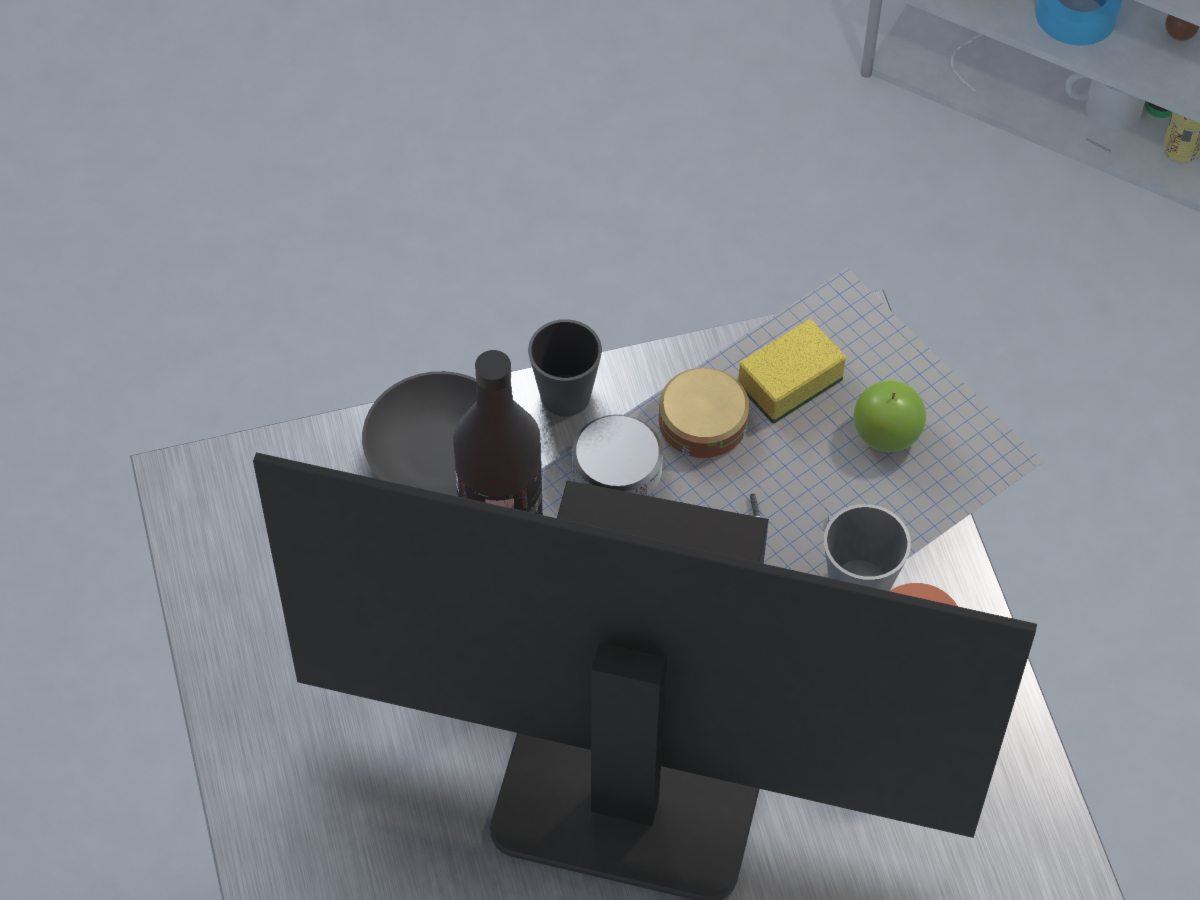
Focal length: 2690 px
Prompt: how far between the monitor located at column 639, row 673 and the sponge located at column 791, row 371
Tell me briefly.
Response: roughly 53 cm

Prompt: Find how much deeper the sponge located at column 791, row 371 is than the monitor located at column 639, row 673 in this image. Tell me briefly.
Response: 44 cm.

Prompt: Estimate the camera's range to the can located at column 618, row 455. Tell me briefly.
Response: Looks like 250 cm.

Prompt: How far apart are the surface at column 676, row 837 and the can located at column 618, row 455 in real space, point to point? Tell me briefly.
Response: Around 38 cm.

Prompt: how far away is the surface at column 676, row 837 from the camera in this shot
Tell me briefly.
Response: I'd say 233 cm.

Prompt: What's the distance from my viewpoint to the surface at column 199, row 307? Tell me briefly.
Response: Roughly 373 cm from the viewpoint.

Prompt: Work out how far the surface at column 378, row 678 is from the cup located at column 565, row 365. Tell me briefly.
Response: I'd say 43 cm.

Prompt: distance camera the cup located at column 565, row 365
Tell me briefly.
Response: It's roughly 258 cm from the lens.

